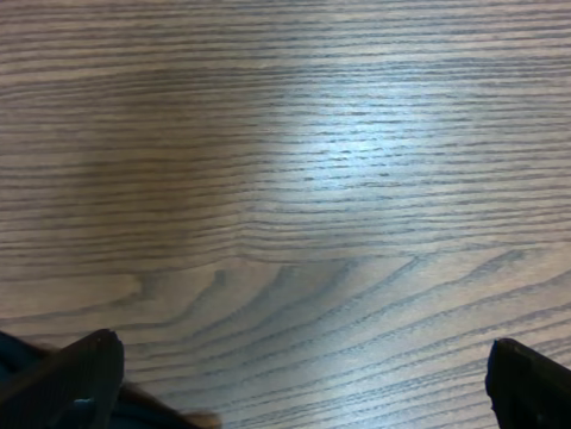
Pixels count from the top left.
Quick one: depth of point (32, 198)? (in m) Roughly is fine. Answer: Around 0.18 metres.
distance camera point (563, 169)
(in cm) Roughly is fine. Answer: Its depth is about 18 centimetres.
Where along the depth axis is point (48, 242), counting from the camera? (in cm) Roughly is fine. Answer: Somewhere near 18 centimetres.
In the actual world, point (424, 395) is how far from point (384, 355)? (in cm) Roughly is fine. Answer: Looks like 3 centimetres.
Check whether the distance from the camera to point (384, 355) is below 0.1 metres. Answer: Nope.
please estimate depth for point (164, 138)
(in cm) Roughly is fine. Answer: Around 17 centimetres.
